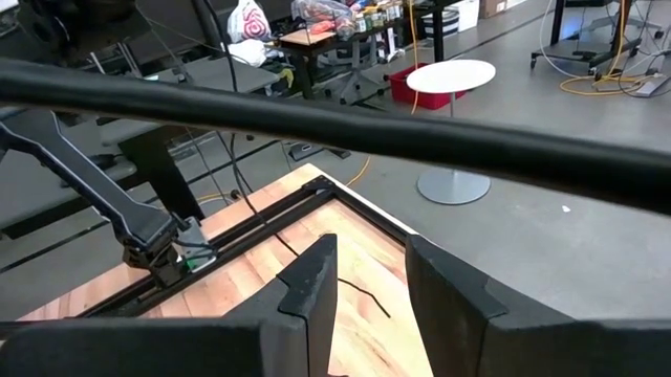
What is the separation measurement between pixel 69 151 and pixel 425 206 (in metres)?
1.61

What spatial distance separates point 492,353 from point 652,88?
317.0cm

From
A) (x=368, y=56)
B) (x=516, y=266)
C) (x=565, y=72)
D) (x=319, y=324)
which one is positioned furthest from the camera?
(x=368, y=56)

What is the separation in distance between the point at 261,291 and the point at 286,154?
266.5 cm

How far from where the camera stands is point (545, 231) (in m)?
1.56

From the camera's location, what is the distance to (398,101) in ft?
10.01

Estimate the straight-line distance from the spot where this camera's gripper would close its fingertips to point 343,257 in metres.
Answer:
0.52

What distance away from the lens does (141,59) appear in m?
2.81

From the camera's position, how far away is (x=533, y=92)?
2.67 m

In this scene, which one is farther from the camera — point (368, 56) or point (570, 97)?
point (368, 56)

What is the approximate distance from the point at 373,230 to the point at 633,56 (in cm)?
320.0

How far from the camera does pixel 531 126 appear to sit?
2302 millimetres

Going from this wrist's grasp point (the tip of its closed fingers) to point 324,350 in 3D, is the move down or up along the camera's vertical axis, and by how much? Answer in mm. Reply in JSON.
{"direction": "down", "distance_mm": 20}

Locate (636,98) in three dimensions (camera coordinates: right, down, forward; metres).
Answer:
(2.030, -0.625, 2.311)

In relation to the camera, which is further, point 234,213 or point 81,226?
point 81,226

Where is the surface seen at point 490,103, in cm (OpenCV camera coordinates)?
(117.9, -68.9, 268.9)

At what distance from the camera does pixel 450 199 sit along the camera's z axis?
184.2cm

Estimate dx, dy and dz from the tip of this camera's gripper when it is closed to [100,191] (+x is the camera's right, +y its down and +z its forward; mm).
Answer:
(-398, -16, 428)

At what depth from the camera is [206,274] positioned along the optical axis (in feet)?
2.15

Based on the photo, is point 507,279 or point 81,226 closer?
point 507,279

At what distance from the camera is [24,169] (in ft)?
3.05

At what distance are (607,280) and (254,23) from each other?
2.85m

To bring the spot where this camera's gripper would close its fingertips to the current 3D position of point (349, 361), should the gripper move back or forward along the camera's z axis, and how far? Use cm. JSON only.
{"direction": "forward", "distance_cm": 35.3}

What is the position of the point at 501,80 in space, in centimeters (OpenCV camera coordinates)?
(141.0, -96.8, 297.8)

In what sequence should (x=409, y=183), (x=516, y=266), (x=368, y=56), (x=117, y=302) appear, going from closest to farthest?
(x=117, y=302)
(x=516, y=266)
(x=409, y=183)
(x=368, y=56)

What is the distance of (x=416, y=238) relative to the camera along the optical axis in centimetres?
9.8

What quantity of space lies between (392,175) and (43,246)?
2.43 meters
